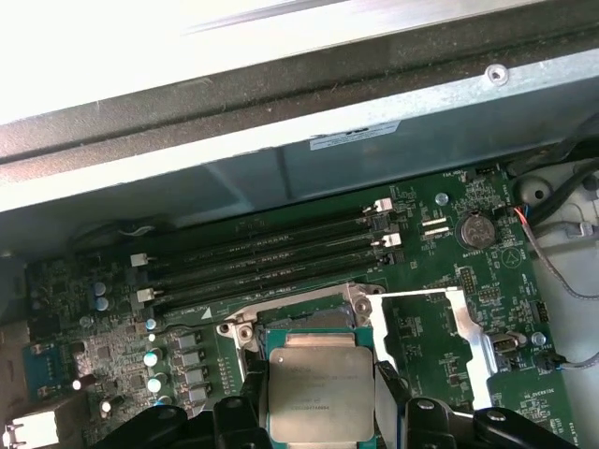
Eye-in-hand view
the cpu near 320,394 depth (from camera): 14.5cm
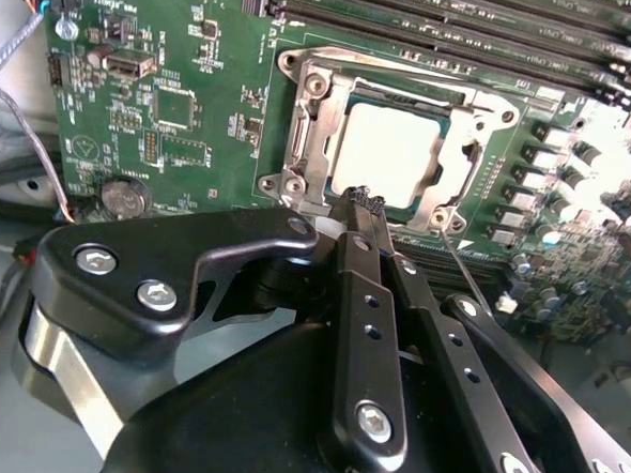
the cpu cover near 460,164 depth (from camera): 17.8cm
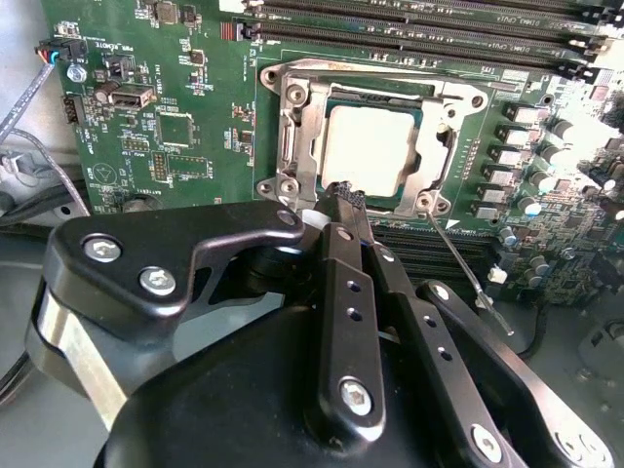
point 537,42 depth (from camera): 15.9cm
